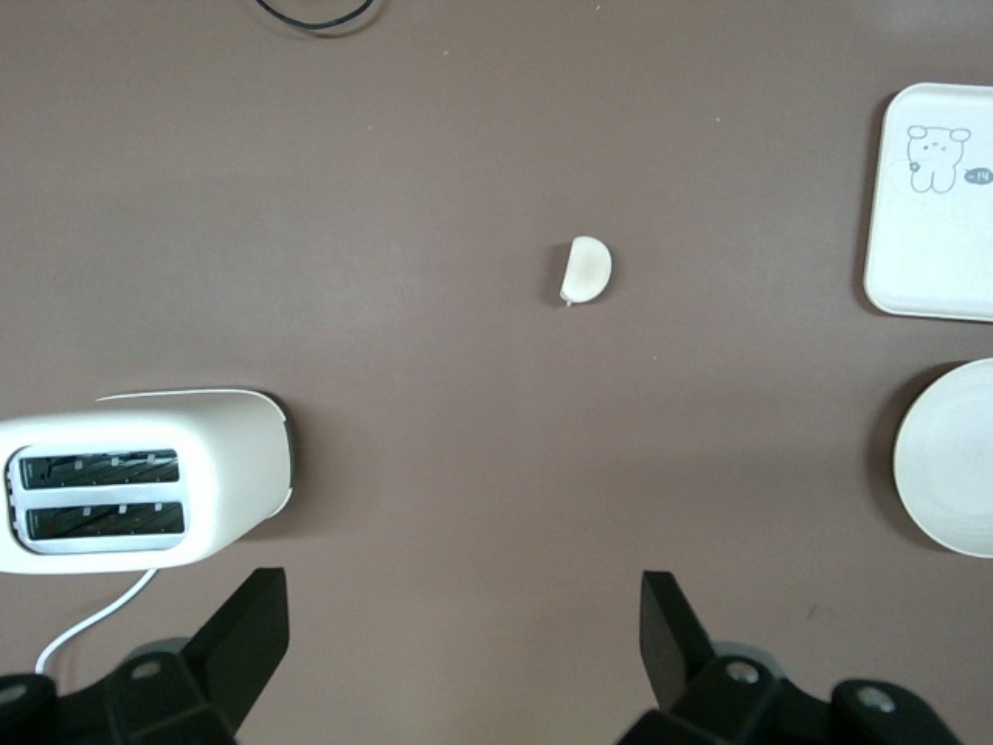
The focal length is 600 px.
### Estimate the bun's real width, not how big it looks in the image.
Approximately 0.045 m.

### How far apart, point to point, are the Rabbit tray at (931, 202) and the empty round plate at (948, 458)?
Approximately 0.257 m.

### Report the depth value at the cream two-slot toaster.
Approximately 0.491 m.

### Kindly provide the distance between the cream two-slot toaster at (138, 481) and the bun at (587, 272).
Approximately 0.434 m.

